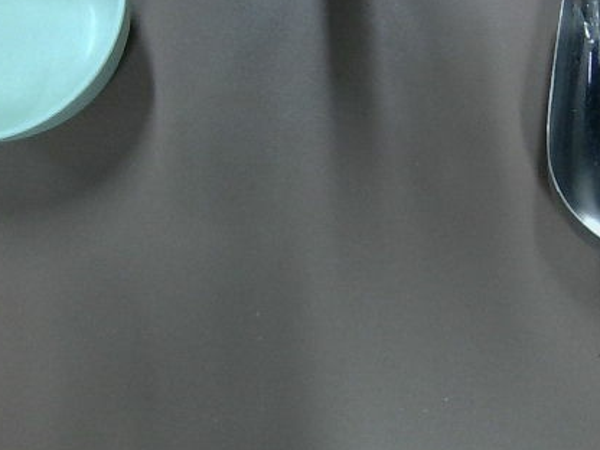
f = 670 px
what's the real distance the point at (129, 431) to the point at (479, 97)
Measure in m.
0.24
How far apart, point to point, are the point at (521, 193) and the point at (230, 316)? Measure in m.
0.16
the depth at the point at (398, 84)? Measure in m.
0.34
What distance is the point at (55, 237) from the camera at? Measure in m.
0.35
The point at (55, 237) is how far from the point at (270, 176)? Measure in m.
0.11
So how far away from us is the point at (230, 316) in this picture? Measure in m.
0.34
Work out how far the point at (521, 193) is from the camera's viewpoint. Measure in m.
0.33
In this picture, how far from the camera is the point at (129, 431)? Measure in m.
0.34
